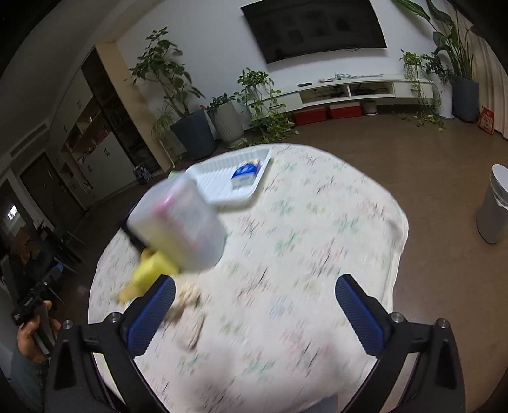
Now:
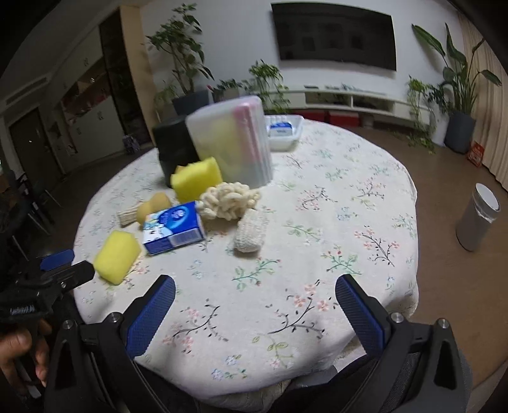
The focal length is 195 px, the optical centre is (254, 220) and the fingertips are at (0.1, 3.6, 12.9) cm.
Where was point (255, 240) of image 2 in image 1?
[186, 341]
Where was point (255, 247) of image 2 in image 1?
[188, 347]
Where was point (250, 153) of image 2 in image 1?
[184, 247]
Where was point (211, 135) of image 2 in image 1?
[149, 232]
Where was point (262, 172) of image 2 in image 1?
[205, 258]
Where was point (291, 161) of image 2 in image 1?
[245, 226]
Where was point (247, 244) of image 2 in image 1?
[179, 345]
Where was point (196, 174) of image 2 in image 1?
[145, 273]
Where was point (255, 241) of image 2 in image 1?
[187, 342]
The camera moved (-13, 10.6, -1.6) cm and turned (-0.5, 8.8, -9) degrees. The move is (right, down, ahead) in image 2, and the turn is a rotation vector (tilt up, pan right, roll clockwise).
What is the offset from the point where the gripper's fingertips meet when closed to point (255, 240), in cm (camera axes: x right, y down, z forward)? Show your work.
Match in image 1: (186, 341)
Lens distortion: too large to triangulate
Estimated depth: about 18.7 cm
Right of the camera = (x - centre x) * depth / focal length = (255 - 254) * 18.7 / 195 = 0.1 cm
Down from the camera = (y - centre y) * depth / focal length = (240 - 220) * 18.7 / 195 = 1.9 cm
From the fingertips = (right, down, depth) - fingertips = (0.1, 1.9, 18.7) - (0.1, 3.6, 12.9) = (0.0, -1.7, 5.8) cm
Is that point where the fingertips would close? no
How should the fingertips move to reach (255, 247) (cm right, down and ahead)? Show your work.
Match in image 1: (188, 347)
Lens distortion: too large to triangulate
Estimated depth: about 18.7 cm
Right of the camera = (x - centre x) * depth / focal length = (255 - 254) * 18.7 / 195 = 0.1 cm
Down from the camera = (y - centre y) * depth / focal length = (247 - 220) * 18.7 / 195 = 2.6 cm
From the fingertips = (right, down, depth) - fingertips = (0.1, 2.6, 18.7) - (0.1, 3.6, 12.9) = (0.0, -1.0, 5.8) cm
Is that point where the fingertips would close? no
